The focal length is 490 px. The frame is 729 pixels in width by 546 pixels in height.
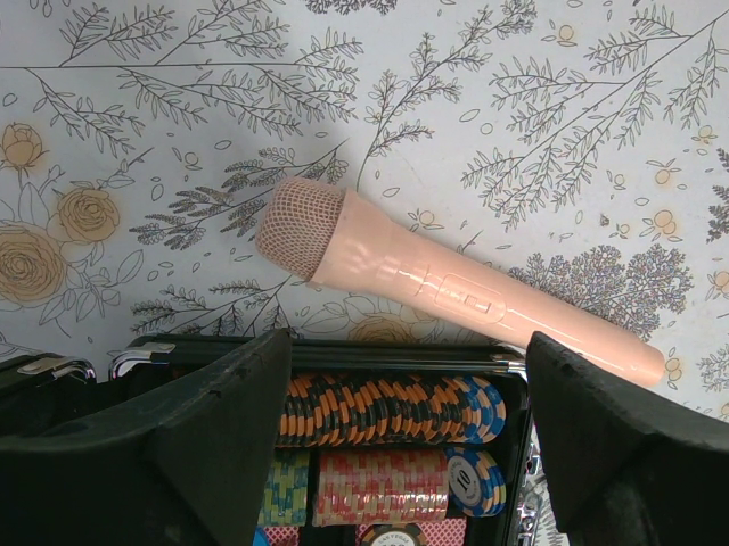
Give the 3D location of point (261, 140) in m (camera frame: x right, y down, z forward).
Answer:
(-0.049, -0.065, 0.245)

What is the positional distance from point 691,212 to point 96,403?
1.072 feet

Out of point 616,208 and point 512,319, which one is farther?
point 616,208

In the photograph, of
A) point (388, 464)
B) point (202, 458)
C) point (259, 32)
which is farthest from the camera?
point (388, 464)

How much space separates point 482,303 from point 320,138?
0.374ft

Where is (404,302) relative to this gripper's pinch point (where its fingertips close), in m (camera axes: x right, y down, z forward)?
(0.007, -0.006, 0.088)

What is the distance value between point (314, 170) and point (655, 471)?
212mm

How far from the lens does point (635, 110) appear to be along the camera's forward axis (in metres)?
0.251

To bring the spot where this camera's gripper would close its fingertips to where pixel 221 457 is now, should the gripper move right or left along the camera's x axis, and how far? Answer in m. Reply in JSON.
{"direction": "left", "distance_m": 0.041}

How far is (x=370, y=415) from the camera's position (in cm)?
24.0

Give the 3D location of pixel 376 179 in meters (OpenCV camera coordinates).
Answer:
(0.007, -0.048, 0.253)

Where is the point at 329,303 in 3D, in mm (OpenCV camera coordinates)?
(-18, 16, 268)

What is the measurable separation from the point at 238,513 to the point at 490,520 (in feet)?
0.685

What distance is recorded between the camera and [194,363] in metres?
0.235

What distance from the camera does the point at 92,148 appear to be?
24.2 cm

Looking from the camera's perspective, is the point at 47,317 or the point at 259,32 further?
the point at 47,317

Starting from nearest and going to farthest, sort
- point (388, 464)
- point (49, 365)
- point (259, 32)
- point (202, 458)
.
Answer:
1. point (202, 458)
2. point (49, 365)
3. point (259, 32)
4. point (388, 464)

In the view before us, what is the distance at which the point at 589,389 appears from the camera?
9.2 cm

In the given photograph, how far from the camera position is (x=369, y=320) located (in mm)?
271

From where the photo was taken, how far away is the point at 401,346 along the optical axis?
0.865 feet

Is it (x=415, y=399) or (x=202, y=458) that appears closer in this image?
(x=202, y=458)

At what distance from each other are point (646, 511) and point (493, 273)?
0.179m

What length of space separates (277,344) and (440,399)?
13.6 centimetres

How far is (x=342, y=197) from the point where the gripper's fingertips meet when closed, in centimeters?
9.1

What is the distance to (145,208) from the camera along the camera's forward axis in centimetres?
25.0

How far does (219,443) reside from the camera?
98 mm

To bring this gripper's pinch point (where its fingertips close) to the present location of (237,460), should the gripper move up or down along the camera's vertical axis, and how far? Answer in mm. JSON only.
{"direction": "down", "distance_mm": 20}
